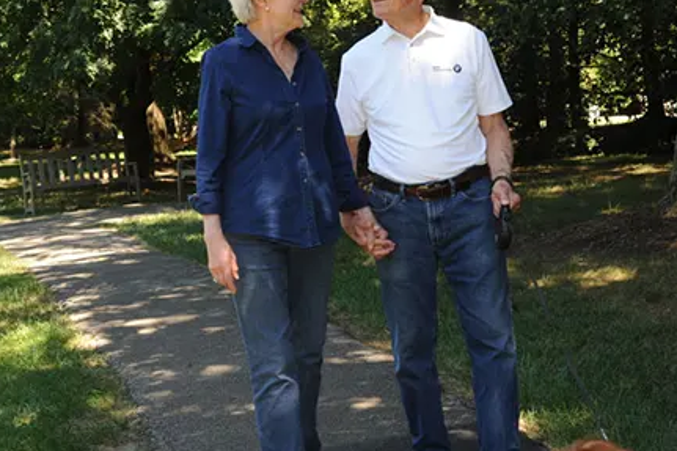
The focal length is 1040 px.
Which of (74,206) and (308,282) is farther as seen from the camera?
(74,206)

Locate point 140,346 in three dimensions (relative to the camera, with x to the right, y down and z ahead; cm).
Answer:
(-128, 78, 688)

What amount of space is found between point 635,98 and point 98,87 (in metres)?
10.3

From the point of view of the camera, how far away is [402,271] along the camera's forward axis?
3.88 meters

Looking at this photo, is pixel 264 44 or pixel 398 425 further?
pixel 398 425

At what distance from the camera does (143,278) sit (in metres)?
9.46

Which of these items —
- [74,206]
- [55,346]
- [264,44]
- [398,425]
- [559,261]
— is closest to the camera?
[264,44]

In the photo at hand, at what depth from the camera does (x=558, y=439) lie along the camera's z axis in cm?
445

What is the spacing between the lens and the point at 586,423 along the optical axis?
14.9 feet

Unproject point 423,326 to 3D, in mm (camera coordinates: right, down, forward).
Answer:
(321, 379, 3926)

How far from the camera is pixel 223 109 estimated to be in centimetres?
360

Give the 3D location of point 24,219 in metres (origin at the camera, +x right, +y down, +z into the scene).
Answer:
(-4.69, -0.10, 15.95)

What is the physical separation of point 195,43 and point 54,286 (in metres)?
7.41

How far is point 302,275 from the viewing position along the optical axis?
3.80 meters

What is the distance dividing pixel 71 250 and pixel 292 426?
8685 millimetres

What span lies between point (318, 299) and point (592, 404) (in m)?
1.49

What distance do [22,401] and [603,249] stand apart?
16.6 feet

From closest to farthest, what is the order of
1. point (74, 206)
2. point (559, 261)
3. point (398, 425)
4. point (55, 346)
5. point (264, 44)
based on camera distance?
point (264, 44) → point (398, 425) → point (55, 346) → point (559, 261) → point (74, 206)

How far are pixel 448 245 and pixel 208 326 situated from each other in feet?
12.4

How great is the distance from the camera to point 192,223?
13288mm

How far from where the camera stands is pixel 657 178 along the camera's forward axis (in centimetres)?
1482

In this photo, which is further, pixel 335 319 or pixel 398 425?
pixel 335 319

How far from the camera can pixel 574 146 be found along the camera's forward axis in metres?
20.2
